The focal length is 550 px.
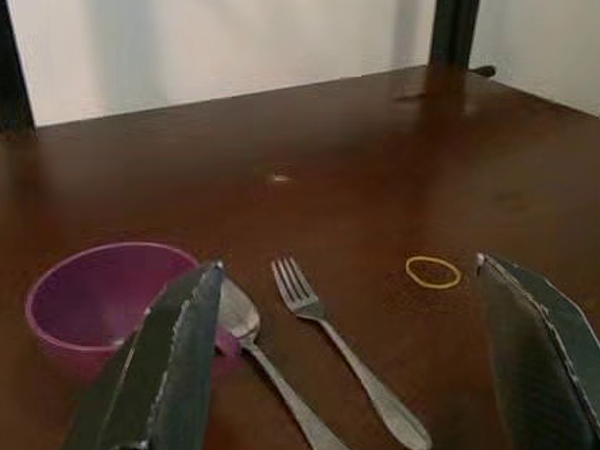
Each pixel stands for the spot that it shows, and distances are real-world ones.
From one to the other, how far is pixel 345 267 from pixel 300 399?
0.141m

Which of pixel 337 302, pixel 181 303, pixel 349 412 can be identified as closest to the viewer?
pixel 181 303

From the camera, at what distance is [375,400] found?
315 mm

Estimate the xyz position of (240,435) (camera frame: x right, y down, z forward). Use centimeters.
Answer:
(-3.1, 11.1, 29.5)

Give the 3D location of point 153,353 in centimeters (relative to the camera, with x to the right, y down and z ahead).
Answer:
(-2.1, 1.8, 7.9)

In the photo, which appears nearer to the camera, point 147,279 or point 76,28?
point 147,279

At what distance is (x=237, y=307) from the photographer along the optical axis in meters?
0.368

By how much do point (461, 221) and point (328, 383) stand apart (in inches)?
9.25

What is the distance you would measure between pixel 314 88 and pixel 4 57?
415 mm

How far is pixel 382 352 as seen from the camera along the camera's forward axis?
353 millimetres

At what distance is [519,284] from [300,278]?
32.6 cm

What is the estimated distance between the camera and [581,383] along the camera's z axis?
0.074m

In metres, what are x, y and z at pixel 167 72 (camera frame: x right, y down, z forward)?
(-0.203, -0.236, 0.841)

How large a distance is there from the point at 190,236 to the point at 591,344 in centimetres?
40.9

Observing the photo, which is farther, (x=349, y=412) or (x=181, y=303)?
(x=349, y=412)

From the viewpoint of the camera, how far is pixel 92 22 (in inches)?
29.43

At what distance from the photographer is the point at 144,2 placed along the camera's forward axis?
2.542ft

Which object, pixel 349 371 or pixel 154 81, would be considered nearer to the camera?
pixel 349 371

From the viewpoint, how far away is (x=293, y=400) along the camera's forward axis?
1.021 feet

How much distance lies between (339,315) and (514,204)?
242 mm

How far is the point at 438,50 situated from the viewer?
96.5 centimetres

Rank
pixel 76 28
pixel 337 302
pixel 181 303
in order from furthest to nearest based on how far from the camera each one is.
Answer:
pixel 76 28 → pixel 337 302 → pixel 181 303

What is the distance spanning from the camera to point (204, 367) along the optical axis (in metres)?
0.094
